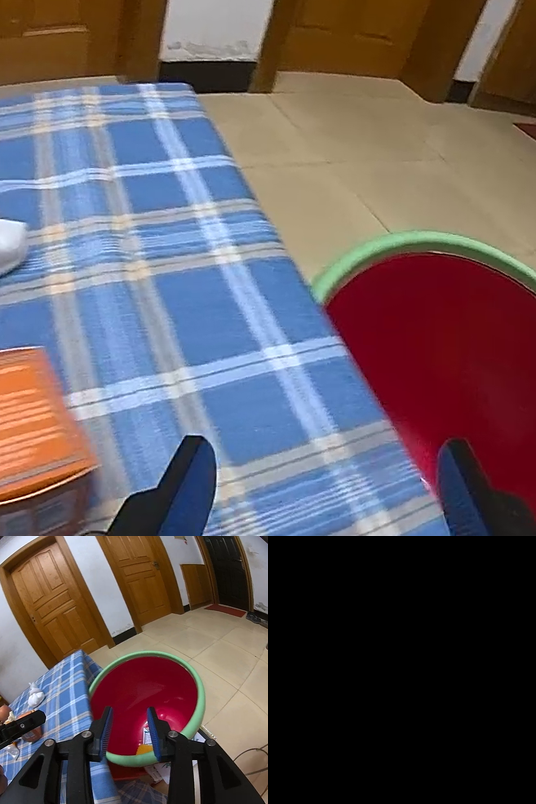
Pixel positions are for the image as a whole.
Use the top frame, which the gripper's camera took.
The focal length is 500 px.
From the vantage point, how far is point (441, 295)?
1.129 feet

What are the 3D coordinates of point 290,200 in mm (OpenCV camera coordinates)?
(57, -176, 1293)

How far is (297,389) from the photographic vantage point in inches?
8.11

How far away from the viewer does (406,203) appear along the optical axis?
1.41 m

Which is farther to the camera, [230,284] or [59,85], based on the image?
[59,85]

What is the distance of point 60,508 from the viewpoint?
0.13 meters

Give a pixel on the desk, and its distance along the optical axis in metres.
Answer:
(191,268), 0.245 metres

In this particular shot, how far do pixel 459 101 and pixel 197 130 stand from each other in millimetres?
2217

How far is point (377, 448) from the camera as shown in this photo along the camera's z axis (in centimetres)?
19.2

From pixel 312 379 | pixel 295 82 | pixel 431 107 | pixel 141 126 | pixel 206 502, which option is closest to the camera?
pixel 206 502

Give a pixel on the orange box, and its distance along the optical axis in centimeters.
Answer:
[8,444], 11.9 centimeters

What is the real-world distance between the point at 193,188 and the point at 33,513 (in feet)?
0.69

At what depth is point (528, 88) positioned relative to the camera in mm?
2283

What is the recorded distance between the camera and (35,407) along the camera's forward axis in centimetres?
13.2

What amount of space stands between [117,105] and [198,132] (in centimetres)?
7.0

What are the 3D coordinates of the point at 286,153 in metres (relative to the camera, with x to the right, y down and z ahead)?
(0.051, -0.340, 1.470)

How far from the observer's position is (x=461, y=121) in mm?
2049

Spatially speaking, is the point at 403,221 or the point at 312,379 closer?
the point at 312,379

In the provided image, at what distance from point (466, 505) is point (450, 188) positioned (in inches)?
62.90
